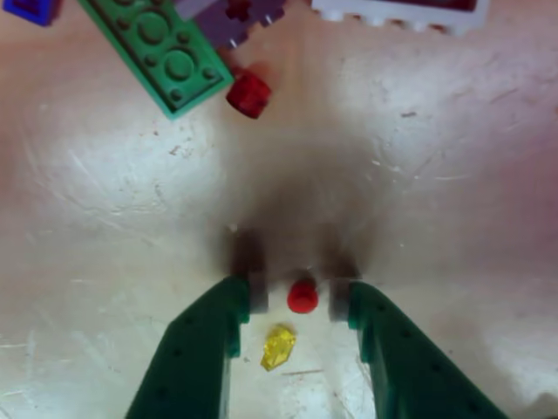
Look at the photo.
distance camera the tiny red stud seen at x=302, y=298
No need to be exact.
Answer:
6 centimetres
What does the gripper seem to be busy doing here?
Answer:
picking up a small red piece
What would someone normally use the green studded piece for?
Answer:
It is a toy building piece that snaps together with others to make models.
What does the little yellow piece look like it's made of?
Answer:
translucent plastic
